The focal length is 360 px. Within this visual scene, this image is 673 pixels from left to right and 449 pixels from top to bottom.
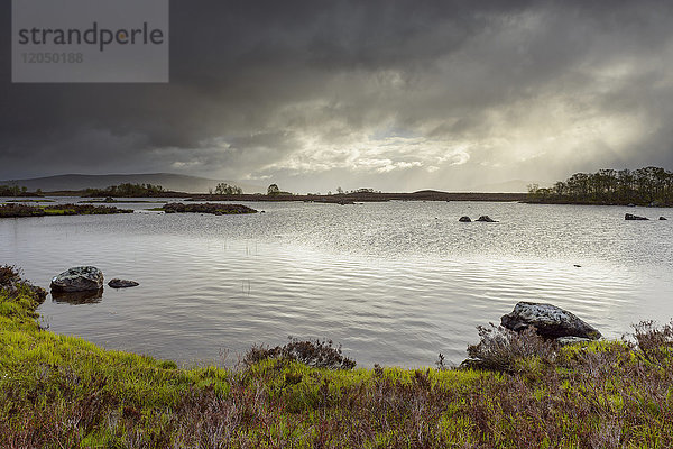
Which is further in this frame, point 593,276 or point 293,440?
point 593,276

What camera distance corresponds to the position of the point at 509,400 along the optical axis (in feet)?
17.8

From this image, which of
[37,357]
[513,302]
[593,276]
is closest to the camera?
[37,357]

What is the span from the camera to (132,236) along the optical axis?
39906mm

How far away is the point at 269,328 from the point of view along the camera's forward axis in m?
12.5

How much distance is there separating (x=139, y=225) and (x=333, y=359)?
53.2 metres

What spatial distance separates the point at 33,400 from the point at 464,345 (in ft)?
34.4

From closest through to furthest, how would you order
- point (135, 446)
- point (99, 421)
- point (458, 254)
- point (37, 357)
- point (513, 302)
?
point (135, 446), point (99, 421), point (37, 357), point (513, 302), point (458, 254)

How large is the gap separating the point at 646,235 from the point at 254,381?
56218mm

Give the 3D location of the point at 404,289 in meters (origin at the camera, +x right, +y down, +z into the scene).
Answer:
(3.42, 3.25, 18.02)

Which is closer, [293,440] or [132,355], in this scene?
[293,440]

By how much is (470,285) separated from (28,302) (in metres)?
19.8

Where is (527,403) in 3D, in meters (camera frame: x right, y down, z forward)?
(2.73, 2.55, 5.10)

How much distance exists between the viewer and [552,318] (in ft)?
39.8

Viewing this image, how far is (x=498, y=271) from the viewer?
75.0 feet

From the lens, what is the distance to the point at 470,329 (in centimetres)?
1259

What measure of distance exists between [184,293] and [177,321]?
4113 mm

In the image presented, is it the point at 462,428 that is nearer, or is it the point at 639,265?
the point at 462,428

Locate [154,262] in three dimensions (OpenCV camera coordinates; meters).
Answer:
(-12.66, 2.61, 24.86)

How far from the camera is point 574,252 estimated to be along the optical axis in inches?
1225

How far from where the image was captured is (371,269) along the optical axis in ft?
74.8

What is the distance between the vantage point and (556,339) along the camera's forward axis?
11.1m

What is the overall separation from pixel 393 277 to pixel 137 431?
56.7ft
